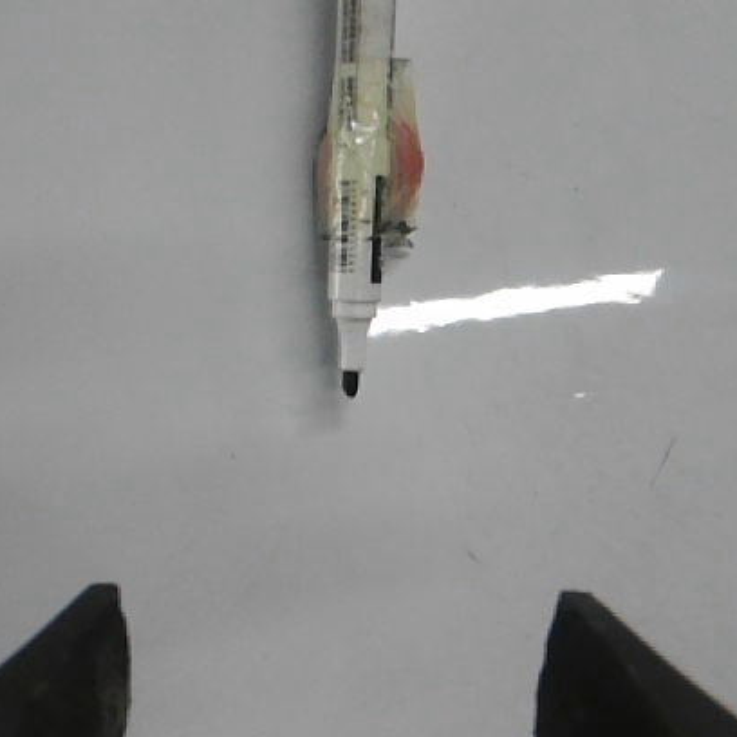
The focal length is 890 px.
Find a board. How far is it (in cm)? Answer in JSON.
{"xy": [31, 271], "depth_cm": 25.2}
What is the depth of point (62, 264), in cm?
25.2
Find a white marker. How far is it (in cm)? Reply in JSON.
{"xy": [362, 165], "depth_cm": 23.0}
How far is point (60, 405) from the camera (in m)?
0.26
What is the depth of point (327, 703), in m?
0.27
